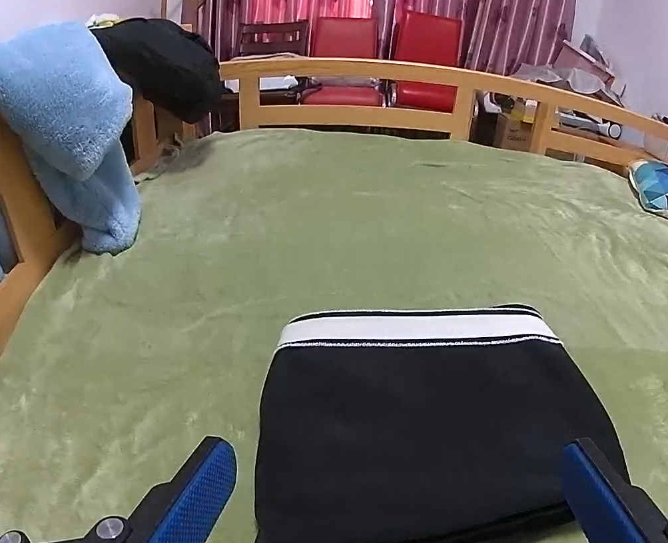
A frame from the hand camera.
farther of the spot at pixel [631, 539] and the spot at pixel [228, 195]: the spot at pixel [228, 195]
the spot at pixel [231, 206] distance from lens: 84.8cm
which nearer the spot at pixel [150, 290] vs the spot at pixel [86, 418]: the spot at pixel [86, 418]
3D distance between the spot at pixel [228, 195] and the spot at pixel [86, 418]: 60.5cm
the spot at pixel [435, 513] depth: 26.0cm
